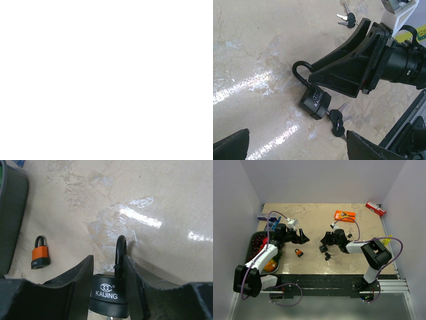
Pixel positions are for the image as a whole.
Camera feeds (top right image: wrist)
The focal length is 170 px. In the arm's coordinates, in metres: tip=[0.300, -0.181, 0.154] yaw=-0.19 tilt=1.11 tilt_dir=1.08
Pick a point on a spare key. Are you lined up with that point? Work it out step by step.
Spare key: pixel (346, 18)
Spot straight below the gripper: (253, 134)
Offset right in the image ≈ 0.217 m
Offset up in the image ≈ 0.296 m
Image right, in the arm's axes = (cos(yaw), sin(yaw)) = (cos(-0.19), sin(-0.19)) = (0.982, -0.189)
Image up, in the arm's axes = (-sin(yaw), cos(yaw)) = (0.189, 0.982)
Move = offset right * image right + offset up * image up = 0.217 * (0.982, -0.189) + 0.296 * (0.189, 0.982) = (0.269, 0.250) m
Target = tip + move = (0.300, -0.181) + (0.269, 0.250) = (0.569, 0.069) m
Distance to move = sqrt(0.269^2 + 0.250^2) = 0.367 m
Lined up (within 0.02 m)? 0.367 >= 0.02, so no
